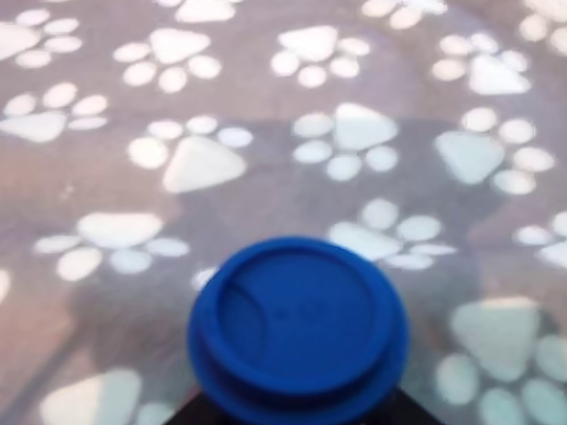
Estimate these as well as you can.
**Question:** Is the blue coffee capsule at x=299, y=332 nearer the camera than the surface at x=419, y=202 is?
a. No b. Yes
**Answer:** b

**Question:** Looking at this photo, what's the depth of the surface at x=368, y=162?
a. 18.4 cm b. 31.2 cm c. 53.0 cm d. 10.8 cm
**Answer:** a

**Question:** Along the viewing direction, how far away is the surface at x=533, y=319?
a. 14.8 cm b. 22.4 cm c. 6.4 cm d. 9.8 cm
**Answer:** a

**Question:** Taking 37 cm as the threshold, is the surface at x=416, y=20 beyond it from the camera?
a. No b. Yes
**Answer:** a

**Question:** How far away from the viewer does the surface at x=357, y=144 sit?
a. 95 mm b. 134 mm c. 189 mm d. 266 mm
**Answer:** c

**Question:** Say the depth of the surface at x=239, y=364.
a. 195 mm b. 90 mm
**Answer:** b

